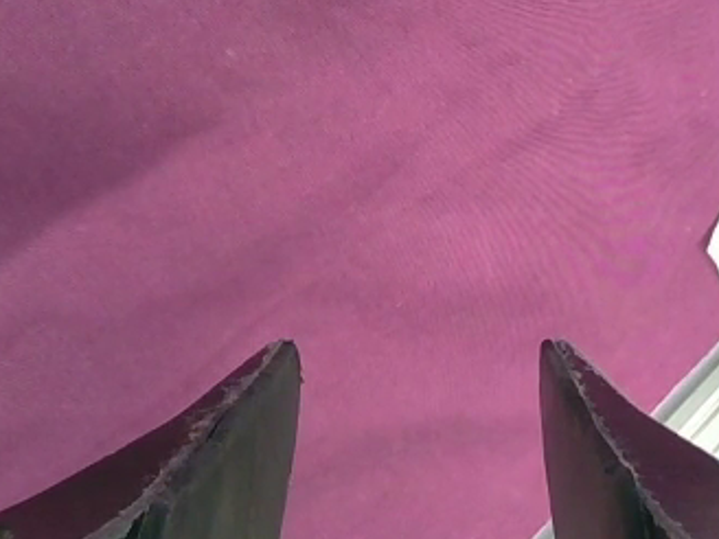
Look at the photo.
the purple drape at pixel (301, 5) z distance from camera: 19.7 cm
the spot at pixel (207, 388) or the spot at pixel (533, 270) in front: the spot at pixel (207, 388)
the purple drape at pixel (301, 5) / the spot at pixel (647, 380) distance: 24.5 cm
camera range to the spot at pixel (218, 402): 11.8 cm
